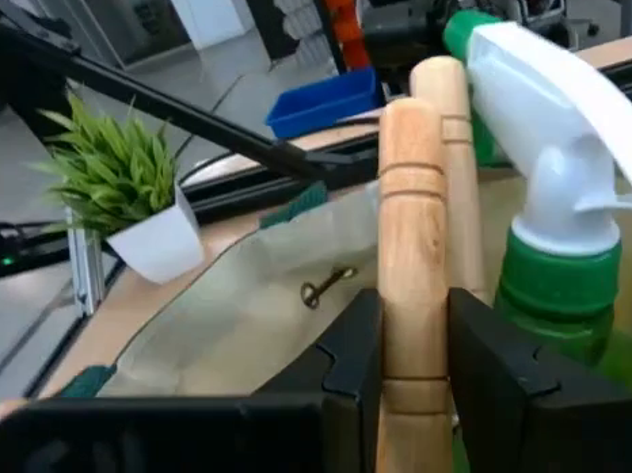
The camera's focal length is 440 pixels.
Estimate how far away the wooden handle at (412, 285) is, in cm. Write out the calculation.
Physical size: about 1.6 cm
Edges: (379, 285), (446, 285)
Size in pixels = 446 - 379 = 67 px
Depth = focal length * physical size / size in pixels = 440 * 1.6 / 67 = 10.5 cm
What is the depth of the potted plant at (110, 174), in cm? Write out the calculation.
Physical size: about 14.4 cm
Edges: (91, 115), (144, 277)
Size in pixels = sqrt((144 - 91)^2 + (277 - 115)^2) = 170 px
Depth = focal length * physical size / size in pixels = 440 * 14.4 / 170 = 37.3 cm
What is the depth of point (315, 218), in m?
0.156
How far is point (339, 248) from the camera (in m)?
0.157
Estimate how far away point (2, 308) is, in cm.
237.4
